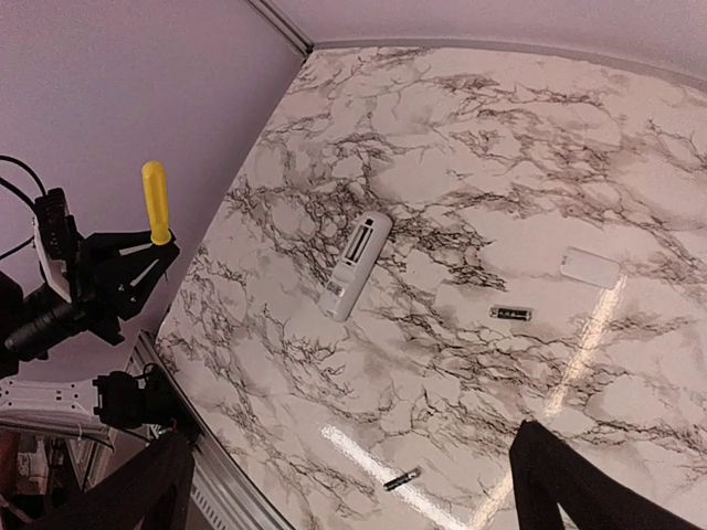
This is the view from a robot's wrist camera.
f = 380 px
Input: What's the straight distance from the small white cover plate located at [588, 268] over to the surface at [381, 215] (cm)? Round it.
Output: roughly 25 centimetres
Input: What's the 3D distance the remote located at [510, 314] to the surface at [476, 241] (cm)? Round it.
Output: roughly 9 centimetres
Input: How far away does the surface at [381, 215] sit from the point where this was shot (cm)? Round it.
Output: roughly 47 centimetres
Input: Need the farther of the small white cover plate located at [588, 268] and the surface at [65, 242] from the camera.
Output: the small white cover plate located at [588, 268]
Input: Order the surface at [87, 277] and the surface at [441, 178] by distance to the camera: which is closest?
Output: the surface at [87, 277]
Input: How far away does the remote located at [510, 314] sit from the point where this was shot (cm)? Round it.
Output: roughly 35 centimetres
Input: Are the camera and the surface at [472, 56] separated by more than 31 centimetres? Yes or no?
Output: yes
